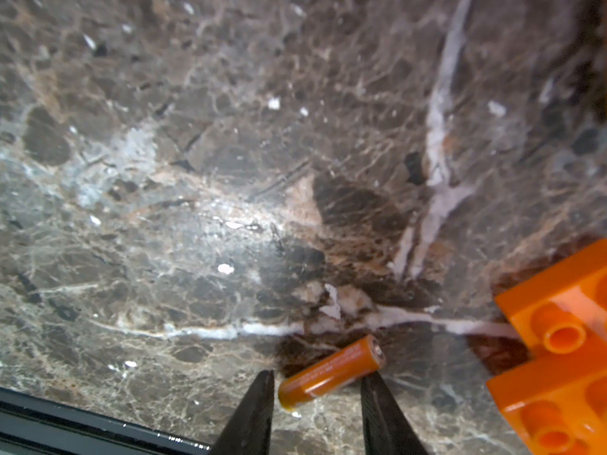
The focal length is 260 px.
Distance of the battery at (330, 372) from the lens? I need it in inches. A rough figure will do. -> approx. 3 inches
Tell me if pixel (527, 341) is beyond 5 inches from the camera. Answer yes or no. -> no
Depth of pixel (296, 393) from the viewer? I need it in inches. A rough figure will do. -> approx. 4 inches
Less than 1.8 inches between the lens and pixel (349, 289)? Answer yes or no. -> no
